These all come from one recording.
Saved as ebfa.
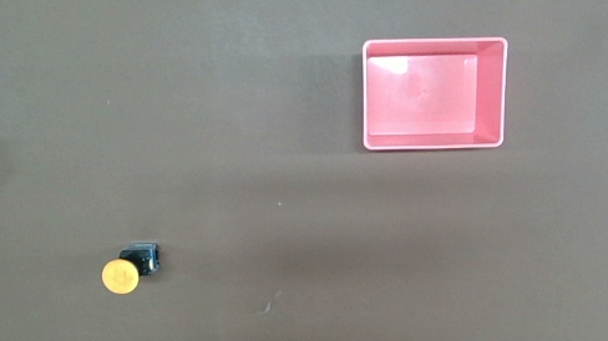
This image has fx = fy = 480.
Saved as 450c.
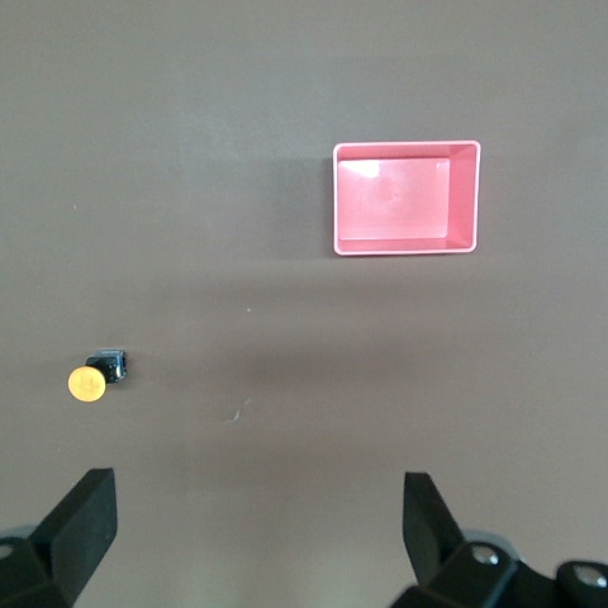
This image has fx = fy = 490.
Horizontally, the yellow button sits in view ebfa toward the left.
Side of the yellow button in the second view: left.
